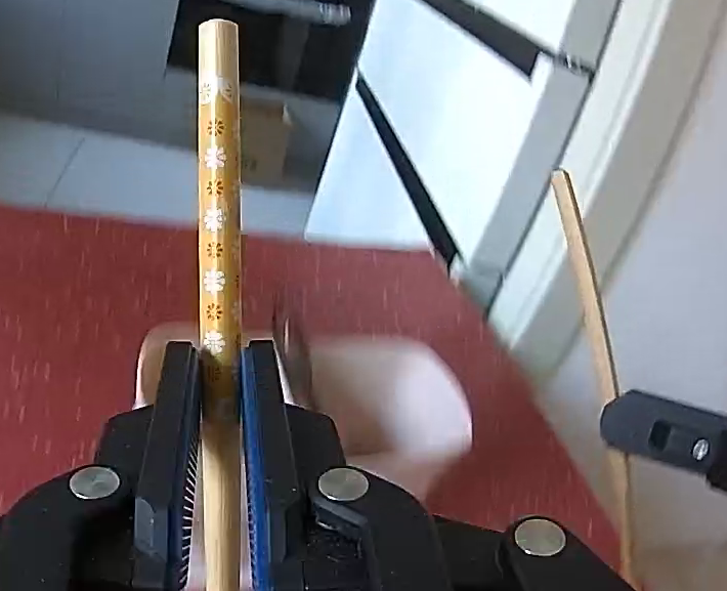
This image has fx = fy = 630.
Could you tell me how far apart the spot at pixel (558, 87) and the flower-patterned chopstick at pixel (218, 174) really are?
25.0 in.
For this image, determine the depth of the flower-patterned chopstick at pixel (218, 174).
5.0 in.
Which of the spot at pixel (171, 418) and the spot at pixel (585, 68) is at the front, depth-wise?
The spot at pixel (171, 418).
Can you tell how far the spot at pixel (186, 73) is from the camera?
73.6 in.
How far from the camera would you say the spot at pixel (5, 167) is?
62.1 in.
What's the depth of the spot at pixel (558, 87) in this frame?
26.4 in.
